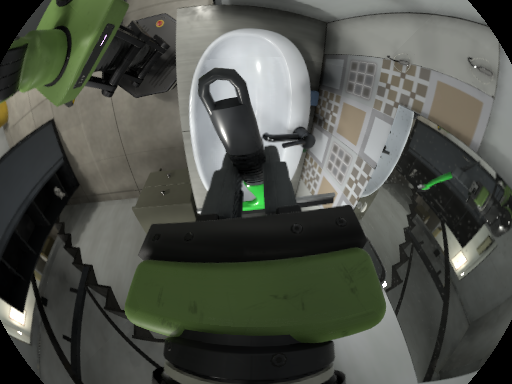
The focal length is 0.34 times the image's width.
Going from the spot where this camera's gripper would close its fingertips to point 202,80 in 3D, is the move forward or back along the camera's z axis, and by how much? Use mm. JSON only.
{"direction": "back", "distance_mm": 99}

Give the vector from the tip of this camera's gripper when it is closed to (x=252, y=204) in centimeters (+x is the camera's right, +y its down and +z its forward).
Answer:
(-0.2, 4.5, 9.9)

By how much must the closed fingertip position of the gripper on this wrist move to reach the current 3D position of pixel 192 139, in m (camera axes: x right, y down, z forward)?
(-0.152, -0.101, 0.237)

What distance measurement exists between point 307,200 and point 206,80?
0.746ft

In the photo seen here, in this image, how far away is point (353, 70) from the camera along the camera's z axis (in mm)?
313

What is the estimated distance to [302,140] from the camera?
1.271 feet

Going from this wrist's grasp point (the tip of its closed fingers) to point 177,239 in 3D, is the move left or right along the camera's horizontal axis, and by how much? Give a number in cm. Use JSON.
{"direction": "left", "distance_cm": 3.0}

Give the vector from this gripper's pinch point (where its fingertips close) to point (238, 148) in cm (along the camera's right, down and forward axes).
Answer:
(-0.7, 0.2, -5.7)

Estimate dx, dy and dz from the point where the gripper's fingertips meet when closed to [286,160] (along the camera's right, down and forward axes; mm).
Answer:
(91, -64, 335)

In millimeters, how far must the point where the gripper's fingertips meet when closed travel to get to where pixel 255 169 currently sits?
31

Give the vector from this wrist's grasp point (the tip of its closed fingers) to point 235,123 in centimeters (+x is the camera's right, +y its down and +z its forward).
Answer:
(-0.7, -0.5, -7.6)

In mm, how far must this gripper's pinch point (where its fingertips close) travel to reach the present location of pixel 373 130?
331

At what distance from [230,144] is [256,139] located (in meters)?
0.014

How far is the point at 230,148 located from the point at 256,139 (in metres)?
0.016

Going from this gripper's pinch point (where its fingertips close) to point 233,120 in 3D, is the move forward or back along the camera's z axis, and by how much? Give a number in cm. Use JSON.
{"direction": "back", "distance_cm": 7.8}

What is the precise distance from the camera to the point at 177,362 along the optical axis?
0.085ft

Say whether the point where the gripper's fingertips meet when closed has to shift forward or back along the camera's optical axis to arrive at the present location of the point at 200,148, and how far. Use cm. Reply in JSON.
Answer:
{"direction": "forward", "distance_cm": 27.3}

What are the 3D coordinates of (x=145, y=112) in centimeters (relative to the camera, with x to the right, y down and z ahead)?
(-85.1, -61.2, 103.9)

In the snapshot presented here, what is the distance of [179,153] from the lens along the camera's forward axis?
133.9 cm

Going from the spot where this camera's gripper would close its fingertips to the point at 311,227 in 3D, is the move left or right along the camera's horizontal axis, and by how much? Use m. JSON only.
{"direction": "right", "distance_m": 0.023}
